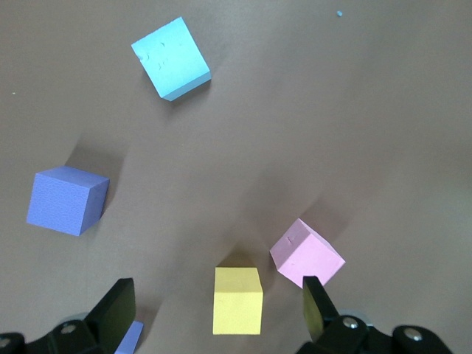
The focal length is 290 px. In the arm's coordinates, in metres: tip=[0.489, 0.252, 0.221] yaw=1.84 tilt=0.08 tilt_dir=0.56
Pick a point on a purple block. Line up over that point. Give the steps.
Purple block: at (68, 195)
Going straight down, the gripper lands at: (223, 190)
Offset right in the image ≈ -0.173 m
Offset up in the image ≈ 0.011 m
Image right, in the arm's axes = (cos(yaw), sin(yaw)) = (cos(1.84), sin(1.84)) = (-0.266, 0.964)
Image up, in the arm's axes = (-sin(yaw), cos(yaw)) = (-0.964, -0.266)
Move = offset right × image right + offset up × image up = -0.173 × (-0.266, 0.964) + 0.011 × (-0.964, -0.266) = (0.035, -0.170) m
Target = tip + move = (0.489, 0.252) + (0.035, -0.170) = (0.524, 0.082) m
Length of the move = √(0.035² + (-0.170)²) = 0.174 m
Lined up before the move (within 0.02 m)? 0.174 ≥ 0.02, so no
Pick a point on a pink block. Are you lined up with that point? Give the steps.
Pink block: at (302, 254)
Going straight down, the gripper lands at: (223, 190)
Offset right in the image ≈ 0.095 m
Offset up in the image ≈ -0.069 m
Image right, in the arm's axes = (cos(yaw), sin(yaw)) = (cos(1.84), sin(1.84)) = (-0.266, 0.964)
Image up, in the arm's axes = (-sin(yaw), cos(yaw)) = (-0.964, -0.266)
Move = offset right × image right + offset up × image up = 0.095 × (-0.266, 0.964) + (-0.069) × (-0.964, -0.266) = (0.041, 0.110) m
Target = tip + move = (0.489, 0.252) + (0.041, 0.110) = (0.530, 0.362) m
Length of the move = √(0.041² + 0.110²) = 0.117 m
Lined up (within 0.02 m)? 0.117 ≥ 0.02, so no
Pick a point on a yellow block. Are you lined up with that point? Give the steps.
Yellow block: at (238, 289)
Going straight down, the gripper lands at: (223, 190)
Offset right in the image ≈ 0.017 m
Offset up in the image ≈ -0.116 m
Image right, in the arm's axes = (cos(yaw), sin(yaw)) = (cos(1.84), sin(1.84)) = (-0.266, 0.964)
Image up, in the arm's axes = (-sin(yaw), cos(yaw)) = (-0.964, -0.266)
Move = offset right × image right + offset up × image up = 0.017 × (-0.266, 0.964) + (-0.116) × (-0.964, -0.266) = (0.107, 0.047) m
Target = tip + move = (0.489, 0.252) + (0.107, 0.047) = (0.596, 0.299) m
Length of the move = √(0.107² + 0.047²) = 0.117 m
Lined up (within 0.02 m)? 0.117 ≥ 0.02, so no
